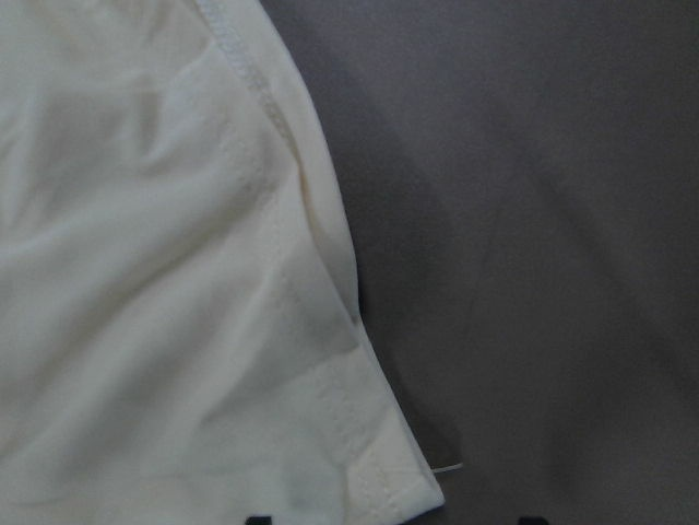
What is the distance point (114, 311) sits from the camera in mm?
165

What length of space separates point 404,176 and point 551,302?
0.199ft

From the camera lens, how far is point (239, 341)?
0.158 meters

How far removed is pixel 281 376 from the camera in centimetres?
15.7

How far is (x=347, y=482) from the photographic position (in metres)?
0.158

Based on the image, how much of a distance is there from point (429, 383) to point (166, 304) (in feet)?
0.288

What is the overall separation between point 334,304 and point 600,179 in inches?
3.59

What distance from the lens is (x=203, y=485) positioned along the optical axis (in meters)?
0.161

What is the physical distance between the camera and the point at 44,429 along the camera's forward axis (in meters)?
0.167

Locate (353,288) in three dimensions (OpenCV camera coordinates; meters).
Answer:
(0.001, 0.008, 0.156)

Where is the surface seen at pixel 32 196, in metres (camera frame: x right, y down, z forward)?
(-0.109, -0.022, 0.172)

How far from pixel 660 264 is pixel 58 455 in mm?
202

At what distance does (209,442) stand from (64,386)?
5.3 centimetres

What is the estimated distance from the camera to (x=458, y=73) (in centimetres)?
16.3

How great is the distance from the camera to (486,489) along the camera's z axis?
0.157 meters

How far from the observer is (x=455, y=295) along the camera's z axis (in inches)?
6.31

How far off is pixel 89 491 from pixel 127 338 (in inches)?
2.05

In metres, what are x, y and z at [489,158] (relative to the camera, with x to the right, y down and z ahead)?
(0.044, -0.033, 0.161)

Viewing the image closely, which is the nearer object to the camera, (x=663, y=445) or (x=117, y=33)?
(x=663, y=445)
